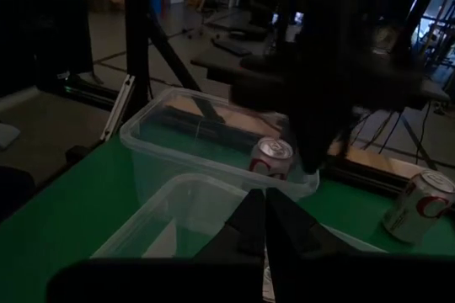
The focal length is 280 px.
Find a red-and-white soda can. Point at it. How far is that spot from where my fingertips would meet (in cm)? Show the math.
Where the fingertips would meet: at (257, 199), depth ≈ 10.9 cm
Red-and-white soda can: at (427, 197), depth ≈ 42.6 cm
Forward = object depth - fingertip depth = 42.6 - 10.9 = 31.7 cm
Right of the fingertips ≈ 29.7 cm
Down from the fingertips ≈ 5.2 cm
Distance = sqrt(forward^2 + right^2 + down^2) = sqrt(31.7^2 + 29.7^2 + 5.2^2) = 43.7 cm
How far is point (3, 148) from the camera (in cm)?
73.9
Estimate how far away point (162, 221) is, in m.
0.278
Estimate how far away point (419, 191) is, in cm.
43.5
